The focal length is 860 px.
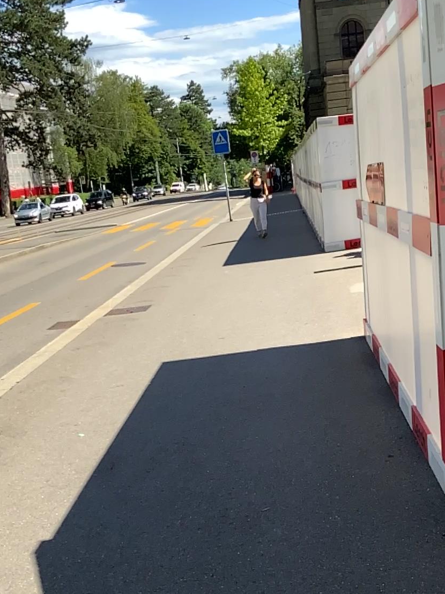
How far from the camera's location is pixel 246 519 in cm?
354

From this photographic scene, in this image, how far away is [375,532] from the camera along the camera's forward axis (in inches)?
129

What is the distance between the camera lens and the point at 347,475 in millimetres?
3926

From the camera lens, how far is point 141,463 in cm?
443

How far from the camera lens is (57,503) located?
4.54m
